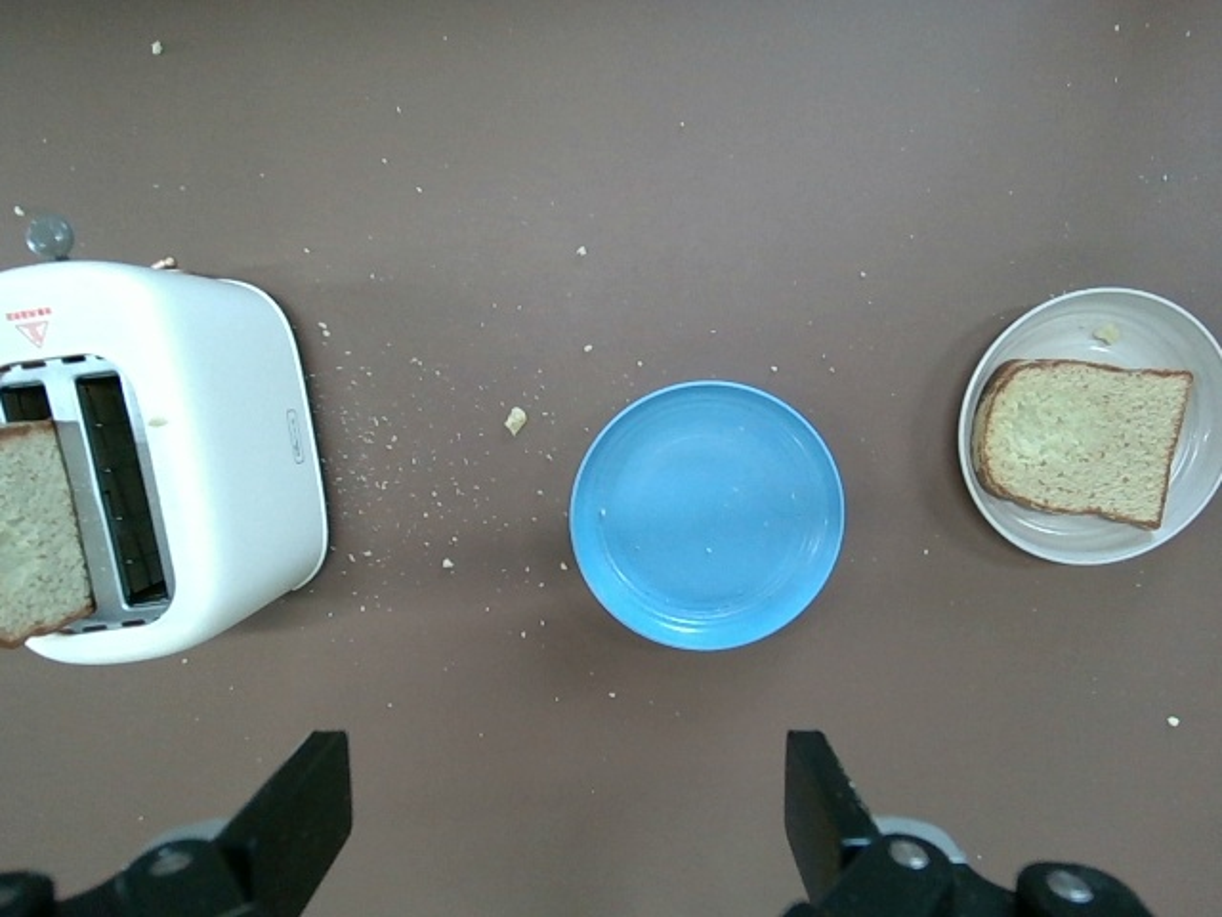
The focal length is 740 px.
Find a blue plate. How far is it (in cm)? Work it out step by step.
Pixel: (707, 514)
Edges: (571, 515), (842, 515)
Size in pixels = 842 - 571 = 271 px
Actual size ≈ 19.6 cm
Distance = focal length × actual size / size in pixels = 740 × 19.6 / 271 = 53.5 cm
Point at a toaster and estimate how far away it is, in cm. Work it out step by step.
Pixel: (167, 381)
Edges: (139, 269), (185, 648)
Size in pixels = √((185 - 139)² + (648 - 269)²) = 382 px
Actual size ≈ 20.9 cm
Distance = focal length × actual size / size in pixels = 740 × 20.9 / 382 = 40.5 cm
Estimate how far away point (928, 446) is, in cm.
54.6
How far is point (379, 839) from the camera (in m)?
0.596
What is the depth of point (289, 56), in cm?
51.5
